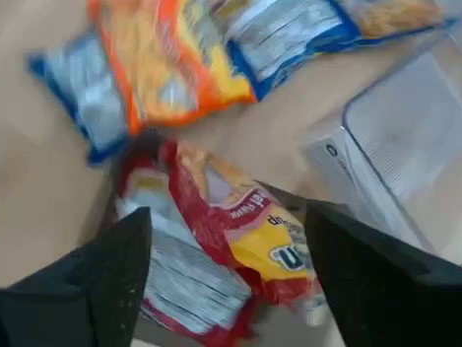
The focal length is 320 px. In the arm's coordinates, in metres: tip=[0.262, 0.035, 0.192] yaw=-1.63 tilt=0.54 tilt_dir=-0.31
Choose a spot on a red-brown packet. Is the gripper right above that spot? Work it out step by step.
Red-brown packet: at (220, 238)
Going straight down, the gripper lands at: (187, 224)
Offset right in the picture ≈ 0.021 m
Offset up in the picture ≈ -0.009 m
Picture right, in the arm's axes = (cos(yaw), sin(yaw)) = (cos(-1.63), sin(-1.63)) = (-0.059, -0.998)
Picture up, in the arm's axes = (-sin(yaw), cos(yaw)) = (0.998, -0.059)
Move = offset right × picture right + offset up × picture up = 0.021 × (-0.059, -0.998) + (-0.009) × (0.998, -0.059) = (-0.010, -0.020) m
Target = tip + move = (0.262, 0.035) + (-0.010, -0.020) = (0.252, 0.015) m
Length of the move = √((-0.010)² + (-0.020)²) = 0.022 m
Lined up (within 0.02 m)? 0.022 ≥ 0.02, so no
